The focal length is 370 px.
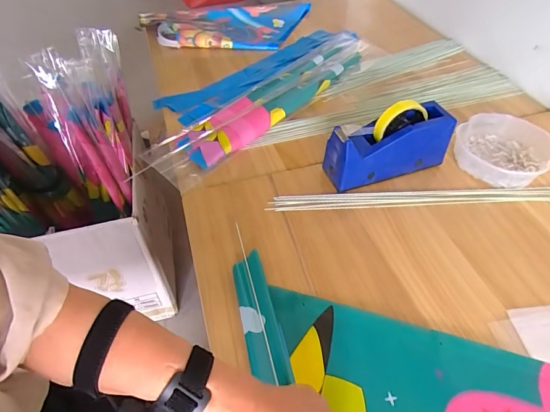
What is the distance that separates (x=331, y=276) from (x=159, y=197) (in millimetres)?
665

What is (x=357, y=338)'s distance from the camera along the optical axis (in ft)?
1.47

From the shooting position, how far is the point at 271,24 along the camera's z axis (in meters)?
1.13

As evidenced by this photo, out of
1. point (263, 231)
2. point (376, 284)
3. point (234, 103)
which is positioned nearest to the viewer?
point (376, 284)

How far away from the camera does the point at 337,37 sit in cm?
101.1

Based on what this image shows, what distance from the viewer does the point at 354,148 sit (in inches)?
22.45

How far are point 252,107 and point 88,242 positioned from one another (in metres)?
0.43

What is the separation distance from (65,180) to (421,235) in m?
0.87

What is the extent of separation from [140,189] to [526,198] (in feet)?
2.40

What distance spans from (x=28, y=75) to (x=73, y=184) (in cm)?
27.7

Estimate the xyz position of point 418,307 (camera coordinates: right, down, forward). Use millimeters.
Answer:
(190, 134, 490)

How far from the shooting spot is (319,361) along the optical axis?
0.43 m

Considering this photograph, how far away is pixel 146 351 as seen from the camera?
0.30 metres

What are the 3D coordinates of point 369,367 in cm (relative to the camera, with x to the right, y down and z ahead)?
(10.9, 18.6, 42.7)

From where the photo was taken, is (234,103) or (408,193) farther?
(234,103)

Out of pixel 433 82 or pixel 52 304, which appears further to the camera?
pixel 433 82

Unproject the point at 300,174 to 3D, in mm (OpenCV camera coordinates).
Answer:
(45, -57, 659)

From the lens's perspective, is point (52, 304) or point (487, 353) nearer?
point (52, 304)

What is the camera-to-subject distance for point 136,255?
783 millimetres

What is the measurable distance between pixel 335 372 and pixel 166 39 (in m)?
0.95

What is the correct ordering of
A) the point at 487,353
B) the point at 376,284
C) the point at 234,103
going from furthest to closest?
the point at 234,103, the point at 376,284, the point at 487,353

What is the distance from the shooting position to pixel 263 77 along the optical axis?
0.89 meters

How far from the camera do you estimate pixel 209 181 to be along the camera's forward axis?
652 millimetres
